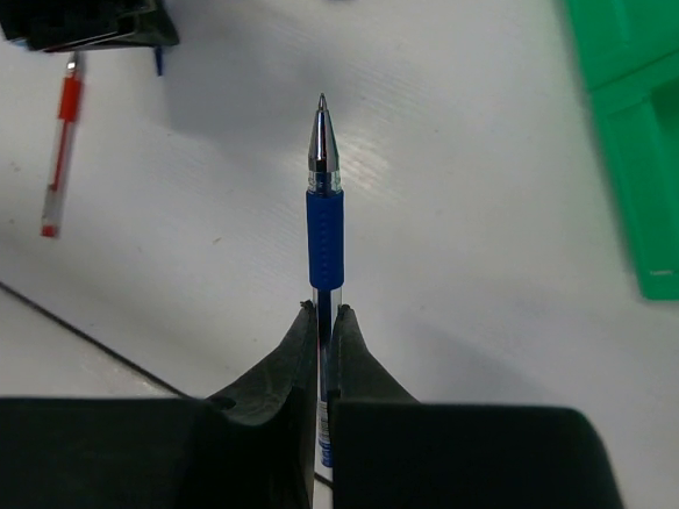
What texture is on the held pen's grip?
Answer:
The grip has small raised dots on it.
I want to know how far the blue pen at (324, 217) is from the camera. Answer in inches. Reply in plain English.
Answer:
5 inches or so.
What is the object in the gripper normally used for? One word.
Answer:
Writing
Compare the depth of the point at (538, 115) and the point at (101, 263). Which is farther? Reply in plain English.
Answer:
The point at (101, 263) is further away.
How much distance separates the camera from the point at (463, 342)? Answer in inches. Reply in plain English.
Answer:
The point at (463, 342) sits about 11 inches away.
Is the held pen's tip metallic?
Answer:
Yes, it's shiny metal.
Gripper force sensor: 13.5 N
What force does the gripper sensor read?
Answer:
13.5 N
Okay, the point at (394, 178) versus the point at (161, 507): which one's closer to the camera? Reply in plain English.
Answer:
The point at (161, 507) is closest.
